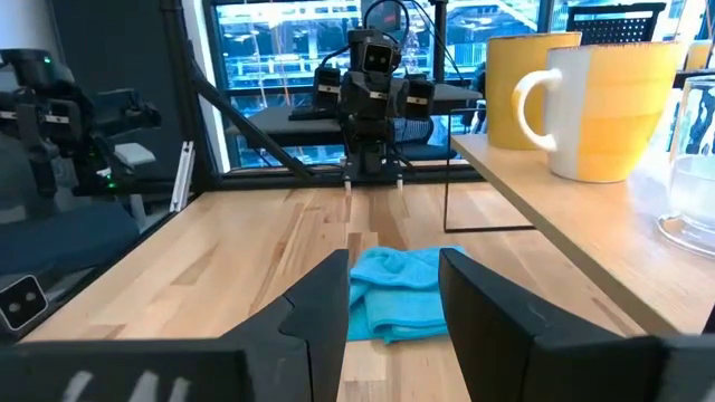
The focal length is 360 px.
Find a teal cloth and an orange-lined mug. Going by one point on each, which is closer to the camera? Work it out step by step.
Teal cloth: pixel (396, 302), depth ≈ 36.9 cm
Orange-lined mug: pixel (607, 82), depth ≈ 25.7 cm
Depths: 25.7 < 36.9
Closer to the camera: orange-lined mug
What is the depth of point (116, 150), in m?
0.81
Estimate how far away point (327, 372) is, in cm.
7.1
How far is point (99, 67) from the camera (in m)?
2.81
